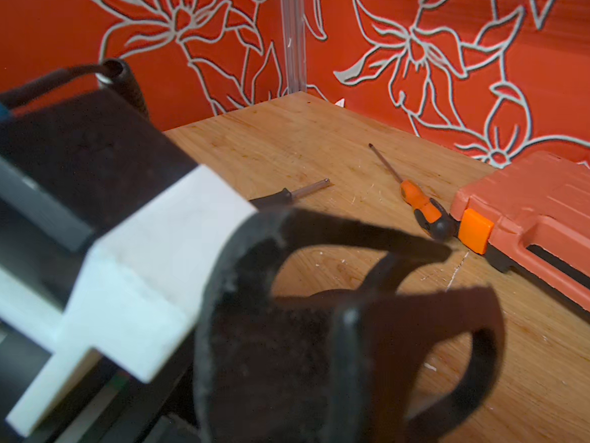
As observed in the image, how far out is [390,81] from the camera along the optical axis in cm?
64.0

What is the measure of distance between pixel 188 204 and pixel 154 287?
0.018m

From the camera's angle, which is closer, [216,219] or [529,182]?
[216,219]

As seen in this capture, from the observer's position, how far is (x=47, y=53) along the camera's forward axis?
56.9 centimetres

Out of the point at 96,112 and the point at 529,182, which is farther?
the point at 529,182

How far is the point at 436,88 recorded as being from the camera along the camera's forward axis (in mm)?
566

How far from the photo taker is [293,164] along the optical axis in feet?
1.775

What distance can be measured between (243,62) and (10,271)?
0.759 metres

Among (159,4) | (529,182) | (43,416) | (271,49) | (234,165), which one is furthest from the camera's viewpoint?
(271,49)

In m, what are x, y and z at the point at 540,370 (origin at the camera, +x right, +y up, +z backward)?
(0.202, -0.114, -0.248)

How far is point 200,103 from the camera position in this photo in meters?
0.739

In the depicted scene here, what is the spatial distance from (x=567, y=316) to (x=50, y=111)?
382 millimetres

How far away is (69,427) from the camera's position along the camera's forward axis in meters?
0.111

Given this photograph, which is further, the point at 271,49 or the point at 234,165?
the point at 271,49

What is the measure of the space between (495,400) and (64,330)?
10.86 inches

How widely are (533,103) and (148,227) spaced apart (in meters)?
0.566

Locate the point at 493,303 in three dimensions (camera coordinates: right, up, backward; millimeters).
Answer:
(42, -16, -65)

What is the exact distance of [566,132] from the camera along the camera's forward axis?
42.8 centimetres

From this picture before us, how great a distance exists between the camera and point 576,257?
281mm

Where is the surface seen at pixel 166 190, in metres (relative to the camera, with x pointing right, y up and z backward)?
(-0.024, 0.006, -0.072)

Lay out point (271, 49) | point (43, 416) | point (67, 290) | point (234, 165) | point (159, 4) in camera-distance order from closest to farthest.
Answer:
point (67, 290), point (43, 416), point (234, 165), point (159, 4), point (271, 49)

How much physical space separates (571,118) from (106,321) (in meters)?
0.571

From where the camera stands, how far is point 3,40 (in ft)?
1.761
